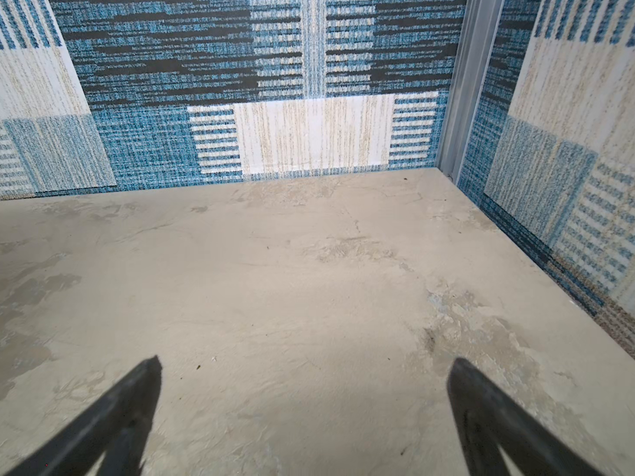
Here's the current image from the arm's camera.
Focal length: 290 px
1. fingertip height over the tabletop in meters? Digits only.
0.117
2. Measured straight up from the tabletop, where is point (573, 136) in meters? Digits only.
0.101
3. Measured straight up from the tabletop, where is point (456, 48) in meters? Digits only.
0.161
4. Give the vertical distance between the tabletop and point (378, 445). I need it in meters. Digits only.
0.000
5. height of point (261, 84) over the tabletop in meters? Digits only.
0.126
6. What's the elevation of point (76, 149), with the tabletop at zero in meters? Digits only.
0.051
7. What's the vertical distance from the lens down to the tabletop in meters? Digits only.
0.210
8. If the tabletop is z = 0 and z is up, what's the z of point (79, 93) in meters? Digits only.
0.127
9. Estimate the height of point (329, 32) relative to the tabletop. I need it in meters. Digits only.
0.187
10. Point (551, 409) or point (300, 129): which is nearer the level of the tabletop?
point (551, 409)
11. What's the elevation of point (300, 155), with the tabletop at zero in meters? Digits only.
0.017
